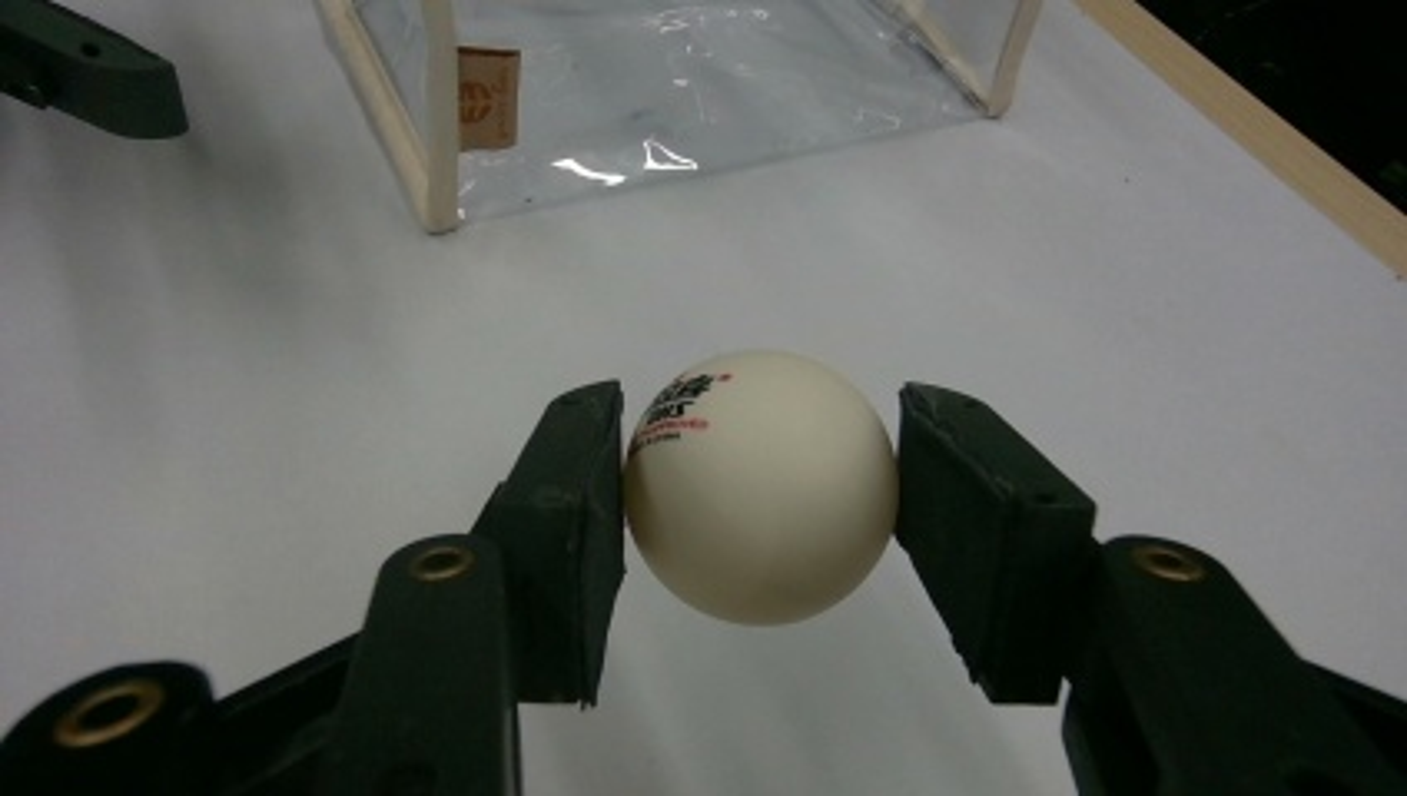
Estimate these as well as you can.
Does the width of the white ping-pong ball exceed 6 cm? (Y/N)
N.

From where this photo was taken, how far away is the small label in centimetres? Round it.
20 cm.

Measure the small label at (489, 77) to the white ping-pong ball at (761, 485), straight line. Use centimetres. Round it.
17 cm.

